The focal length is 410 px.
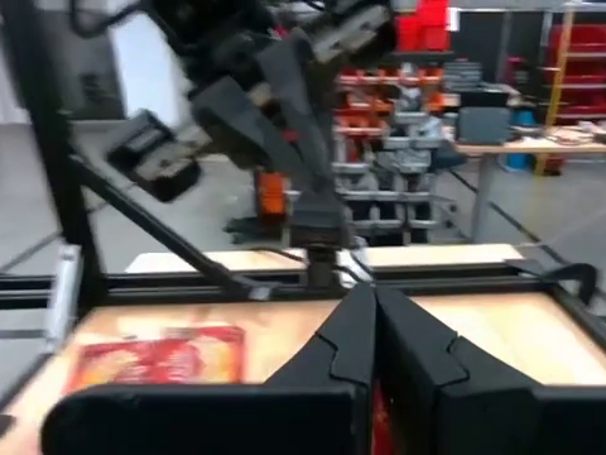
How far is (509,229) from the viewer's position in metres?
2.809

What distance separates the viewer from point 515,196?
342.5 cm

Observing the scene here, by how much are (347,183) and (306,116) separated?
205.8 cm

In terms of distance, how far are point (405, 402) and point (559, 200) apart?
3.914 metres

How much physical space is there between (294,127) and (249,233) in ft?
8.134

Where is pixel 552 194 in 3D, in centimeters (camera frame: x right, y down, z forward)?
(221.6, -29.8, 345.5)

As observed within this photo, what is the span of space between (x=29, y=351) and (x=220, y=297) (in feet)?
5.305

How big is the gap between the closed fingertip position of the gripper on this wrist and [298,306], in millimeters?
526

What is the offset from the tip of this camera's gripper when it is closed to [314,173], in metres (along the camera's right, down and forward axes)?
(-0.012, -0.044, 0.080)

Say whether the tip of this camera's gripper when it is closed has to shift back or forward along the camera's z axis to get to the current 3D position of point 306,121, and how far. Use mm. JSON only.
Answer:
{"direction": "forward", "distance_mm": 86}

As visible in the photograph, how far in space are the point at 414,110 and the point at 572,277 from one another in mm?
1549

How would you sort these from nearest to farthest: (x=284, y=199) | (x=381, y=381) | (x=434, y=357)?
(x=434, y=357) < (x=381, y=381) < (x=284, y=199)

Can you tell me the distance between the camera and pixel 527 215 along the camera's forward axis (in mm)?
3030

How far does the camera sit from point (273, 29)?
0.734 feet

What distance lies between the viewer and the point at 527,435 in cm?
3.5

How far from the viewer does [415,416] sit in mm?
68

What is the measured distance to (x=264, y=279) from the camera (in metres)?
0.676

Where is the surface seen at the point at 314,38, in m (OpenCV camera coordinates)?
(0.007, -0.102, 0.221)

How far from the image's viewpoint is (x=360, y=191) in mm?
2210

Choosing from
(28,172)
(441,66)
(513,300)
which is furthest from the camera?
(28,172)

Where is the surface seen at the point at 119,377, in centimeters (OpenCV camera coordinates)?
(-21.2, 17.4, 48.5)

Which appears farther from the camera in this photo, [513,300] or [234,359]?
[513,300]

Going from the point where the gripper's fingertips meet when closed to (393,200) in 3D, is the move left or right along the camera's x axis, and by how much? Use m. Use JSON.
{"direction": "right", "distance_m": 0.475}

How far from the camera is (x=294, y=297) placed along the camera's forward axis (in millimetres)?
634

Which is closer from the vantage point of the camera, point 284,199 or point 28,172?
point 284,199

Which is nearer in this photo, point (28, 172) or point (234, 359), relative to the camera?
point (234, 359)

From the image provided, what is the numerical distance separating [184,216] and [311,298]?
2.628 m
